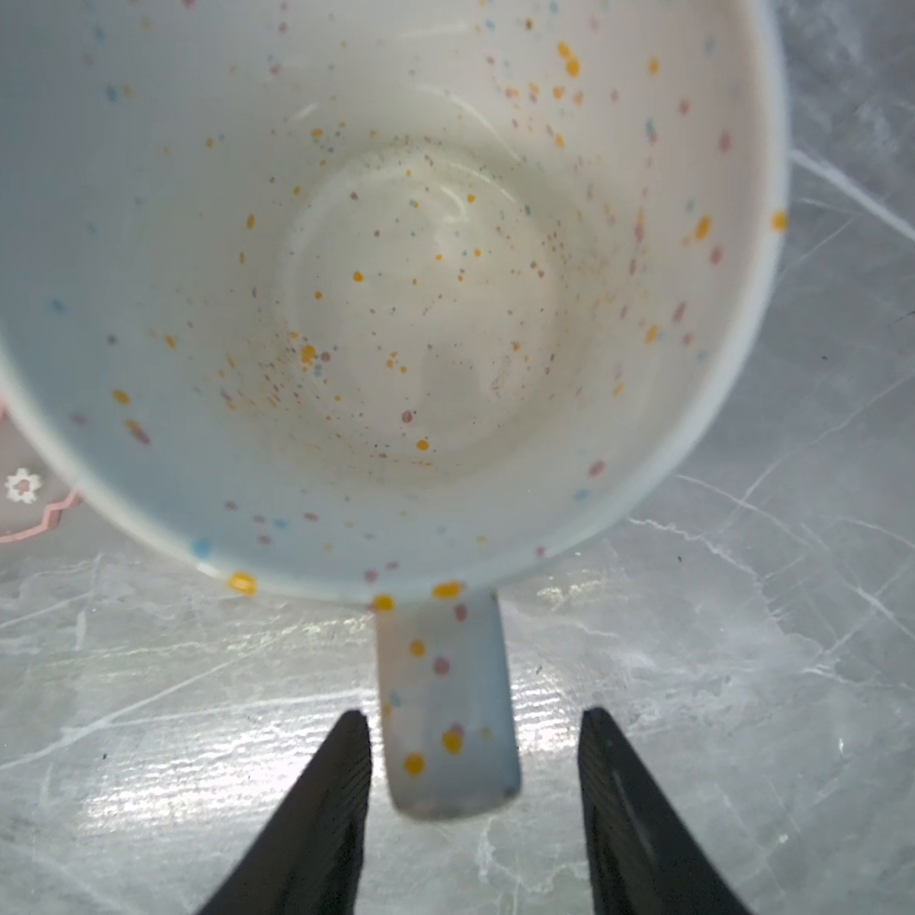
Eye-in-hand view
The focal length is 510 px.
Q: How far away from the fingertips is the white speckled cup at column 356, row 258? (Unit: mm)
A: 112 mm
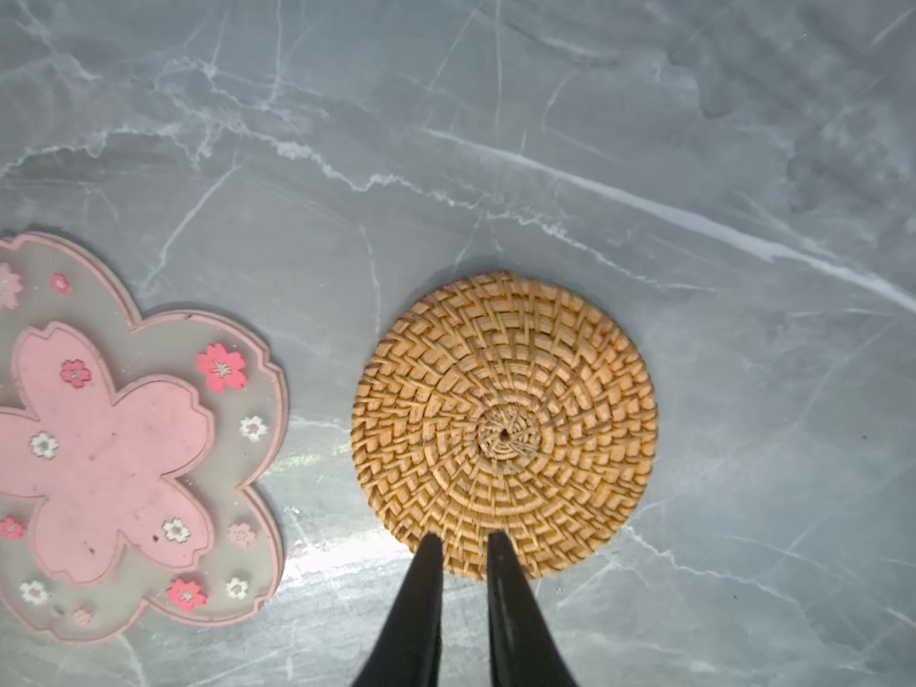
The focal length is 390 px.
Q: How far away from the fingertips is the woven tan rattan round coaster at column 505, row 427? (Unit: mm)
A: 49 mm
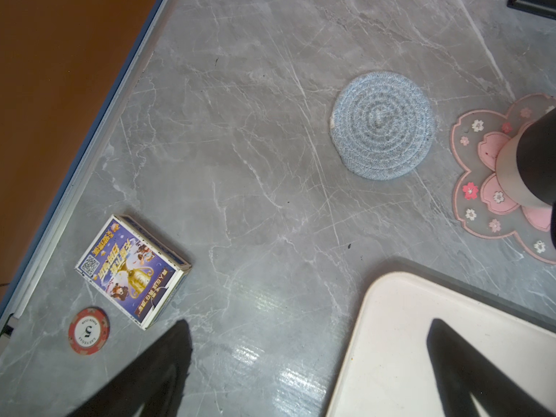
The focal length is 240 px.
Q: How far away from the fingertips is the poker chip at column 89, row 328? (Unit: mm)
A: 266 mm
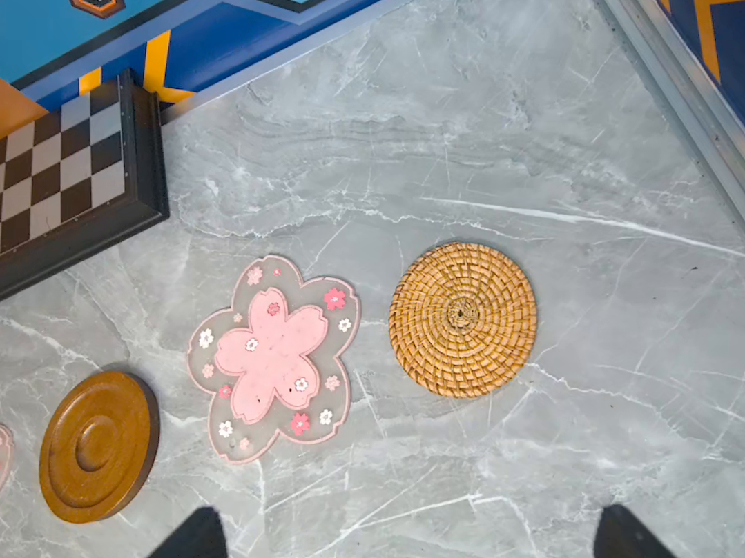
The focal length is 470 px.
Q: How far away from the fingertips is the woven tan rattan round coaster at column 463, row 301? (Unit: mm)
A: 250 mm
